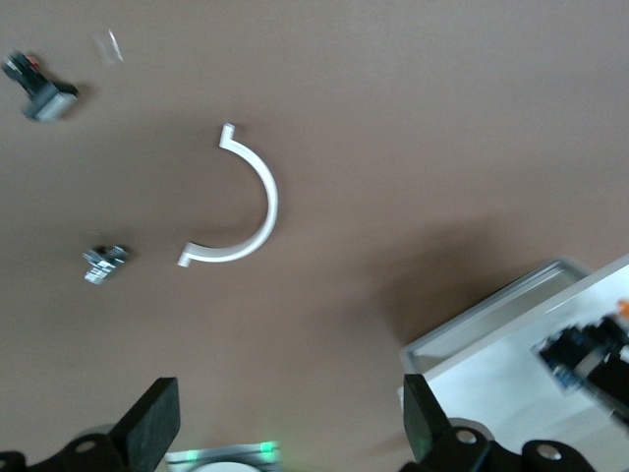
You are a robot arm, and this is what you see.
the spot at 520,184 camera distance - 51.0 cm.
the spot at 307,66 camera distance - 43.1 cm.
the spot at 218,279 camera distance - 53.5 cm.
